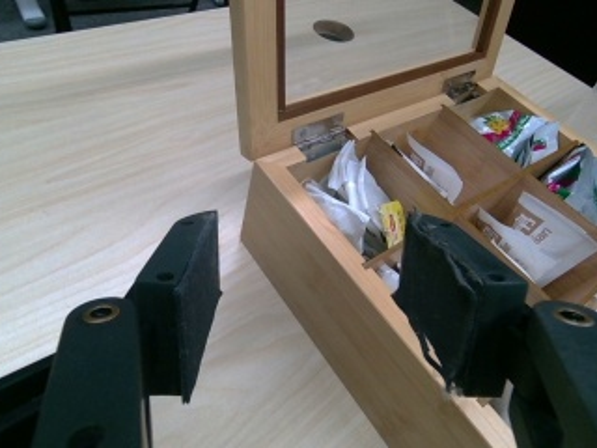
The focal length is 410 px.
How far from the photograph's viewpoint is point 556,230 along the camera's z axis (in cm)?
24.3

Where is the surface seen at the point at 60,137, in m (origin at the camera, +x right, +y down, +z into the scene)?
(-0.177, -0.064, 0.291)

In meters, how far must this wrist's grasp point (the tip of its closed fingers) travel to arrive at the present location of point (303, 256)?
0.10

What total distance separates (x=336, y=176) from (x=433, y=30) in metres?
0.14

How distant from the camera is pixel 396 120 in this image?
0.861 ft

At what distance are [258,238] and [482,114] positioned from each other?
0.20 m

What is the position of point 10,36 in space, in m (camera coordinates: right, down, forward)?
(-0.974, -0.634, 1.309)

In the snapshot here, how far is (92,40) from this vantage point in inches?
14.61

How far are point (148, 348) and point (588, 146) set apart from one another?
1.066 ft

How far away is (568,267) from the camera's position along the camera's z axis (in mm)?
243

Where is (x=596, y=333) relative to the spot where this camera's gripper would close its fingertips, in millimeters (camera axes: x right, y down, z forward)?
(42, 9, -49)

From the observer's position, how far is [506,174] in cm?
26.2

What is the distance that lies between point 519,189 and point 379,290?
132 millimetres

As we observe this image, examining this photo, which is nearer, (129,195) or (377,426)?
(377,426)

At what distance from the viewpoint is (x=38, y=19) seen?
4.385 ft

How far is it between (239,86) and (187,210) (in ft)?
0.36

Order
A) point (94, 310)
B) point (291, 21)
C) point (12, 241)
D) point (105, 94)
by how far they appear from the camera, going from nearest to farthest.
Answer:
1. point (94, 310)
2. point (291, 21)
3. point (12, 241)
4. point (105, 94)

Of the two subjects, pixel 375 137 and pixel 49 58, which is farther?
pixel 49 58

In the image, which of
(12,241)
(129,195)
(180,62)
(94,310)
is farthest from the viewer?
(180,62)

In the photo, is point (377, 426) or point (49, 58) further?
point (49, 58)

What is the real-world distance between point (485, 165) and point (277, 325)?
170 millimetres

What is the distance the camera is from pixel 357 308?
0.19 meters

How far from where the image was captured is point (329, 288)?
0.20 metres

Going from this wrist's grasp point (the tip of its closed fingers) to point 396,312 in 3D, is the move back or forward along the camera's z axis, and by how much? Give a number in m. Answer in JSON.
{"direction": "forward", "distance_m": 0.062}

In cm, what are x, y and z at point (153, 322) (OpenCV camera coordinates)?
(-2.5, 1.7, 6.8)

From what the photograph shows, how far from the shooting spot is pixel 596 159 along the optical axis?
0.898 ft

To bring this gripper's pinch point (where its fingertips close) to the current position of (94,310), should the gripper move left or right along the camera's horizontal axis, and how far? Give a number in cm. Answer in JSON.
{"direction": "left", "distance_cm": 3.7}
